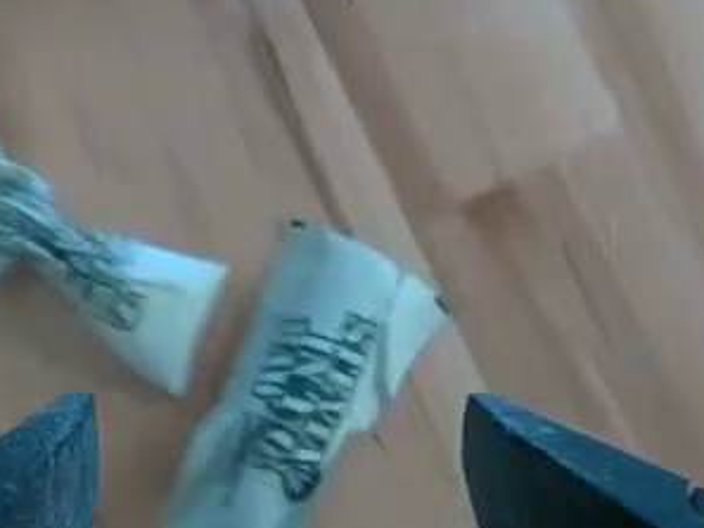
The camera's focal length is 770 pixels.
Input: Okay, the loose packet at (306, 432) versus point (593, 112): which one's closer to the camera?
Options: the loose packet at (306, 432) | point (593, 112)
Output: the loose packet at (306, 432)
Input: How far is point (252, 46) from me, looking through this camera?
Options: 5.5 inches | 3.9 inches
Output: 5.5 inches
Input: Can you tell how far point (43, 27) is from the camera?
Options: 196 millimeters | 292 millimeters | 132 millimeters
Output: 132 millimeters
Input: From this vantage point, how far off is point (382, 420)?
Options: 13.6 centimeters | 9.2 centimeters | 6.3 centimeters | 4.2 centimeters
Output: 13.6 centimeters
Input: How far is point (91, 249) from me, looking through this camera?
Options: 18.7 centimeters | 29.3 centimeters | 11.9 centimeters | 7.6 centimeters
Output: 11.9 centimeters
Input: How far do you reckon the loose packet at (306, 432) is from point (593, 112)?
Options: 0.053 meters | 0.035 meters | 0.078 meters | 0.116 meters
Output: 0.078 meters
